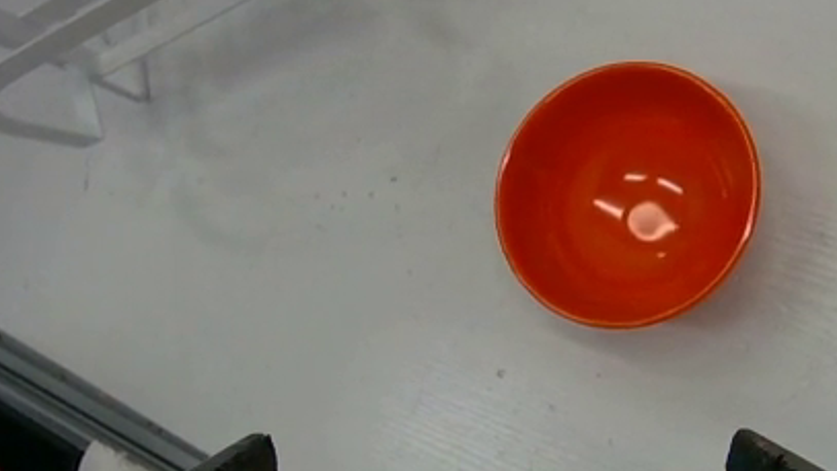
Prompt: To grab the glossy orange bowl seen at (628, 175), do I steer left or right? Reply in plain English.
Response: The answer is right.

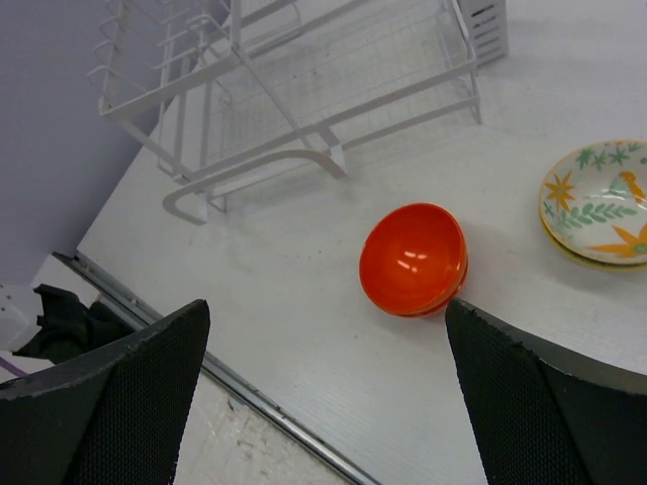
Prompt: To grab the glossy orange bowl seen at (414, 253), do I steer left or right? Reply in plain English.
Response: The answer is right.

